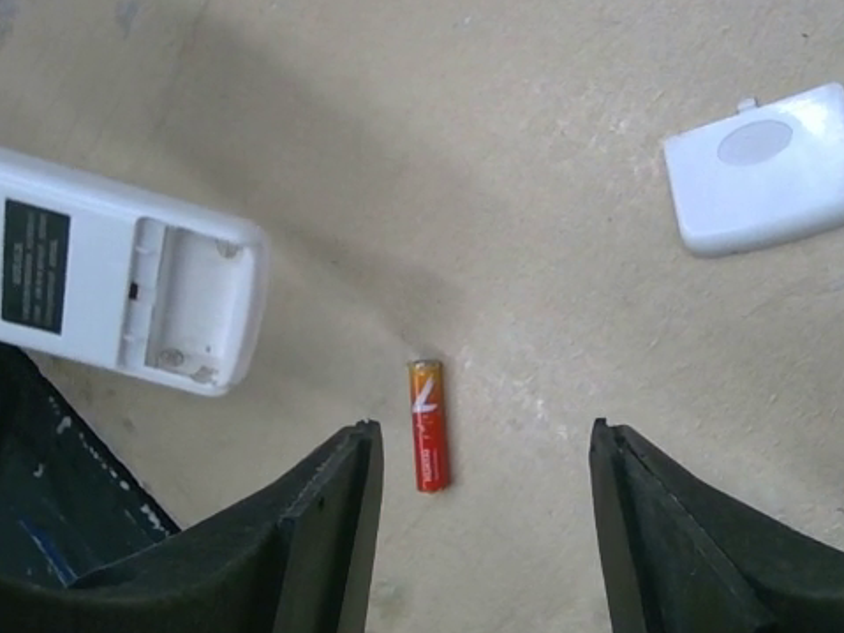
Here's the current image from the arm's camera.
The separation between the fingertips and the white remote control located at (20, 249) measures one hundred forty-two millimetres.
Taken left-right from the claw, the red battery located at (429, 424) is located twenty millimetres left.
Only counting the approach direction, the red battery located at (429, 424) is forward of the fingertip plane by fifty-six millimetres.
